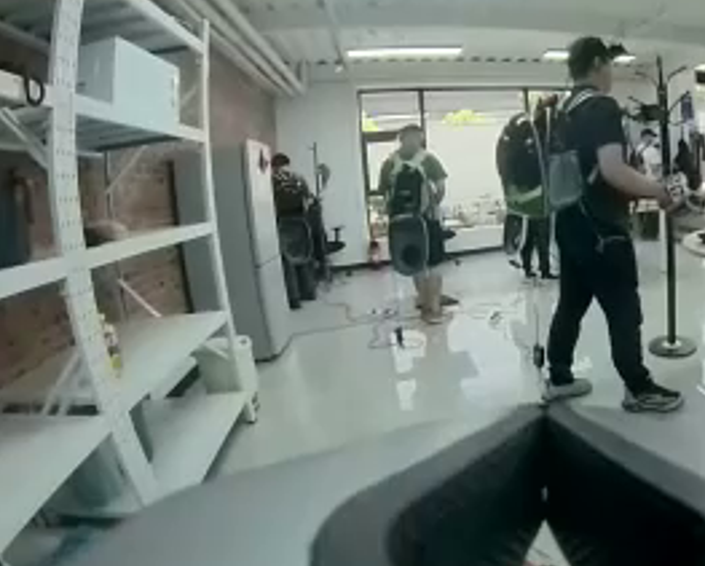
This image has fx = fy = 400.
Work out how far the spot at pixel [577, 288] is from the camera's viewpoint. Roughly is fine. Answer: 1.55 m
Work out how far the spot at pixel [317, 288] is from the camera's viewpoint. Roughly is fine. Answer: 5.05 m
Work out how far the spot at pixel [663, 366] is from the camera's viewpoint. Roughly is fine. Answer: 1.67 m
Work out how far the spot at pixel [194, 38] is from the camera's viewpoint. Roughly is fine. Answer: 1.76 m
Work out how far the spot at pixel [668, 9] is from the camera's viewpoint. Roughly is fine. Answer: 2.59 m
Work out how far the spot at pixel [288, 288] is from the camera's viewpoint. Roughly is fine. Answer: 4.30 m
